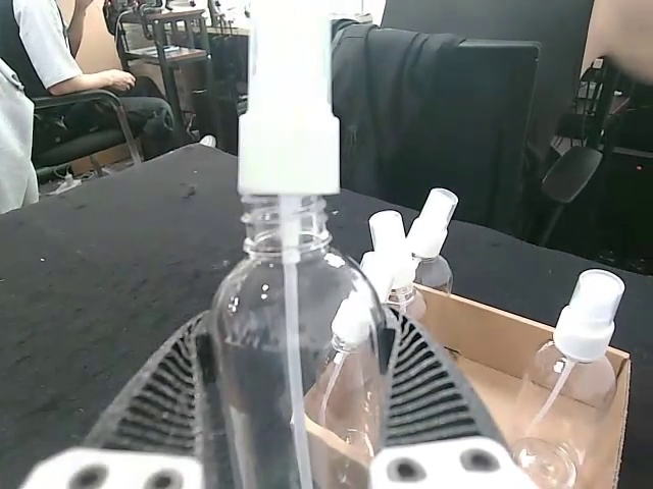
Prompt: depth from camera for pixel (444, 167)
[A] 0.779 m [B] 1.271 m [C] 2.074 m
Response: A

Prompt: depth from camera for the bottle at pixel (290, 346)
[A] 0.522 m [B] 0.111 m [C] 0.241 m
Response: B

Prompt: depth from camera for pixel (521, 92)
[A] 0.343 m [B] 0.688 m
Response: B

Prompt: depth from camera for pixel (141, 48)
[A] 2.095 m [B] 4.553 m
Response: A

Prompt: depth from camera for pixel (204, 176)
[A] 0.740 m [B] 1.615 m [C] 3.522 m
Response: A

Prompt: depth from camera for pixel (439, 164)
[A] 0.778 m [B] 0.435 m [C] 2.486 m [D] 1.390 m
Response: A

Prompt: For this image, determine the depth of pixel (233, 336).
[A] 0.064 m [B] 0.114 m
Response: B

